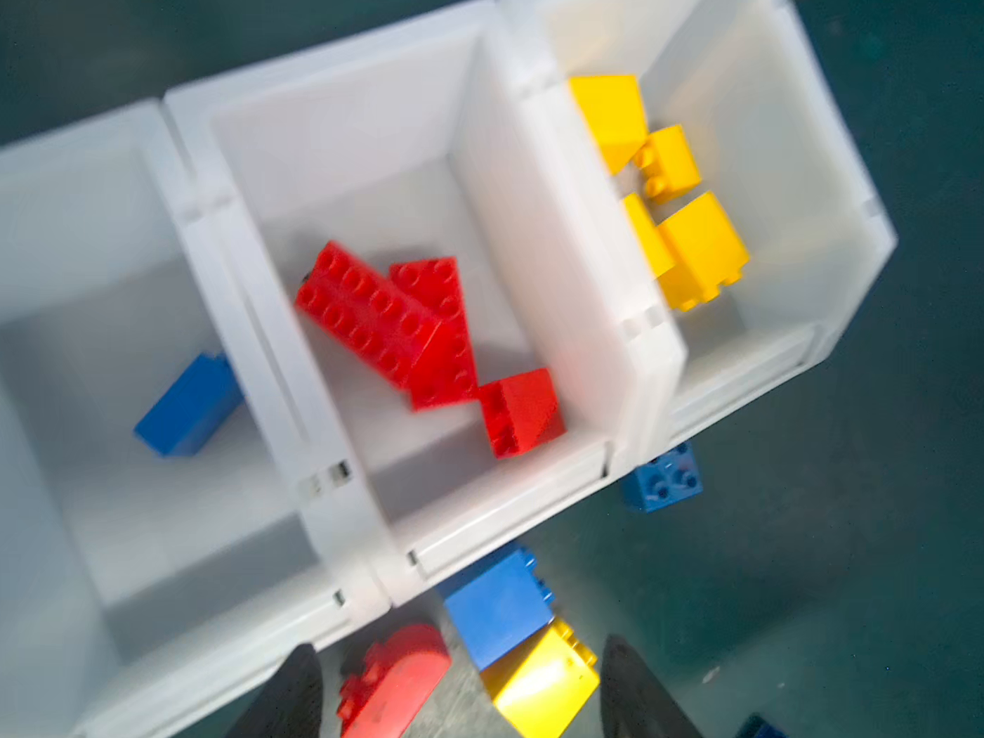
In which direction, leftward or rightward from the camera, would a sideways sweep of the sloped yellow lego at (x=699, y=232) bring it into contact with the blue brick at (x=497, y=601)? Leftward.
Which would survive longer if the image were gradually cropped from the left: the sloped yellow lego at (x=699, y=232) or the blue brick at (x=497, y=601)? The sloped yellow lego.
